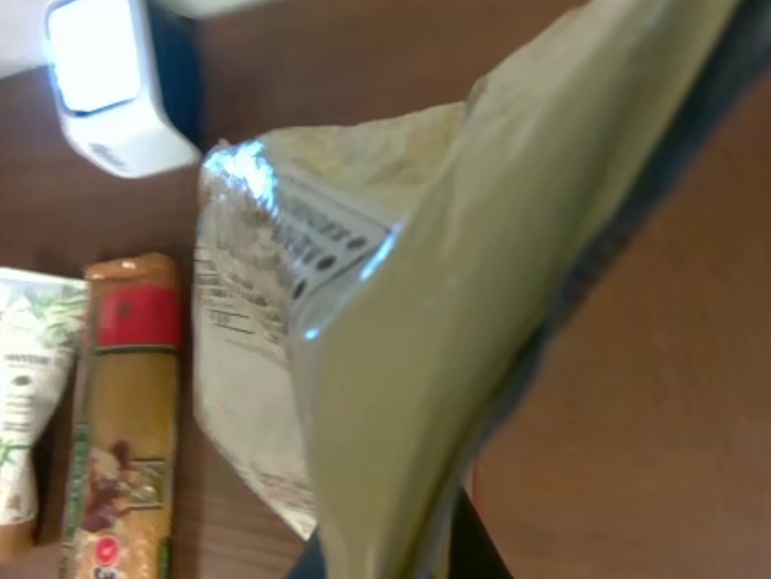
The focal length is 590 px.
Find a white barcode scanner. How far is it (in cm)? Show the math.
Location: (119, 44)
Edge pixels: (55, 90), (196, 61)
Size in pixels = sqrt((196 - 55)^2 + (90 - 61)^2) = 144 px
Actual size: about 10.7 cm
Depth = focal length * actual size / size in pixels = 590 * 10.7 / 144 = 43.8 cm
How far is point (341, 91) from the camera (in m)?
0.42
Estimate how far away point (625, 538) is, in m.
0.29
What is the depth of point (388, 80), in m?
0.41
